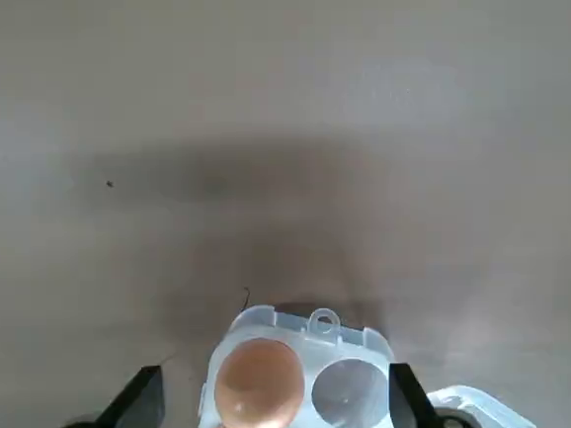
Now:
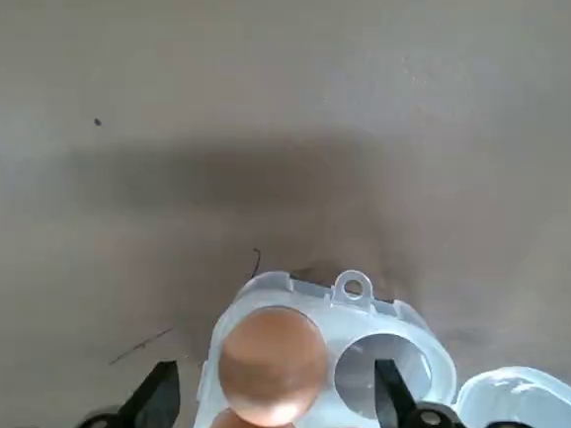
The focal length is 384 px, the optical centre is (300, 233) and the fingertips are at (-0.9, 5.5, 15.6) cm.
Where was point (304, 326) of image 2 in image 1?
[285, 355]
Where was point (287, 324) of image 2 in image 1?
[271, 354]
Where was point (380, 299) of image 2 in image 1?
[351, 327]
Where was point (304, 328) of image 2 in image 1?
[285, 357]
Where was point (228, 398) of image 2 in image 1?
[222, 418]
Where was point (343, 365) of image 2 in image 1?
[318, 386]
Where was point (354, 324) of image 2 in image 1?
[325, 353]
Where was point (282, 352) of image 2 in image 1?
[266, 378]
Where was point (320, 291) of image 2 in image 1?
[299, 323]
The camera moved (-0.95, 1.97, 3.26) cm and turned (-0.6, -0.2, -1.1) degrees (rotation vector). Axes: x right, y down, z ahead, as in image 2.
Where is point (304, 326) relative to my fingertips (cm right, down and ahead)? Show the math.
Same point in image 1: (285, 355)
Lens distortion: small
Corrected for the turn = (285, 355) rotated by (0.6, 0.2, 1.1) degrees = (284, 350)
Parallax in y = 350 - 326 = 24 px
Pixels from centre = 350 - 233 = 117 px
Depth = (focal length × move down - pixels from centre × move ahead) / parallax = (384 × 1.97 - 117 × 3.26) / 24 = (756.48 - 381.42) / 24 = 375.06 / 24 = 15.6 cm
Right of the camera = (x - centre x) × depth / focal length = (304 - 300) × 15.6 / 384 = 0.2 cm
Down from the camera = (y - centre y) × depth / focal length = (326 - 233) × 15.6 / 384 = 3.8 cm
From the fingertips = (right, down, depth) - fingertips = (0.2, 3.8, 15.6) - (-0.9, 5.5, 15.6) = (1.1, -1.7, 0.0) cm
Between the fingers? maybe
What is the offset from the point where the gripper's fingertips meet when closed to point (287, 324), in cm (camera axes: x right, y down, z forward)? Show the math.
Same point in image 1: (271, 354)
Lens distortion: small
Corrected for the turn = (271, 354) rotated by (0.6, 0.2, 1.1) degrees = (270, 349)
Parallax in y = 349 - 324 = 25 px
Pixels from centre = 349 - 233 = 116 px
Depth = (focal length × move down - pixels from centre × move ahead) / parallax = (384 × 1.97 - 116 × 3.26) / 25 = (756.48 - 378.16) / 25 = 378.32 / 25 = 15.1 cm
Right of the camera = (x - centre x) × depth / focal length = (287 - 300) × 15.1 / 384 = -0.5 cm
Down from the camera = (y - centre y) × depth / focal length = (324 - 233) × 15.1 / 384 = 3.6 cm
From the fingertips = (right, down, depth) - fingertips = (-0.5, 3.6, 15.1) - (-0.9, 5.5, 15.6) = (0.4, -1.9, -0.5) cm
Between the fingers? no
